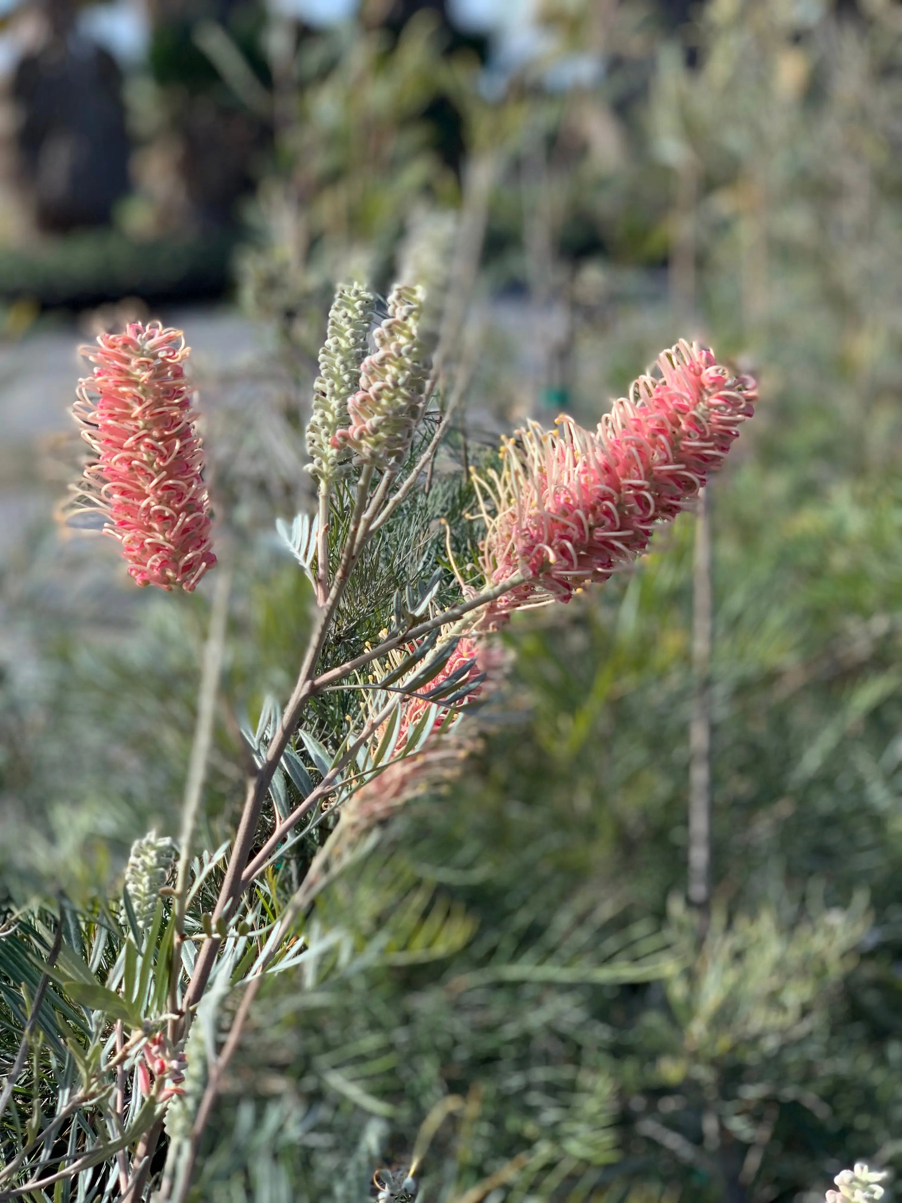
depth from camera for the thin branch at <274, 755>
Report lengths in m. 0.743 m
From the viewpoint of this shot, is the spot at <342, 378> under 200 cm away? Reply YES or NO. YES
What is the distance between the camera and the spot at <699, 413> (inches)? 27.1 in
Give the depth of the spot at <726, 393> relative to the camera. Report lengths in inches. 26.9 in
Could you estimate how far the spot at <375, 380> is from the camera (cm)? 69.4 cm
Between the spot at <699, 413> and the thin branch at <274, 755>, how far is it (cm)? 23.6 cm
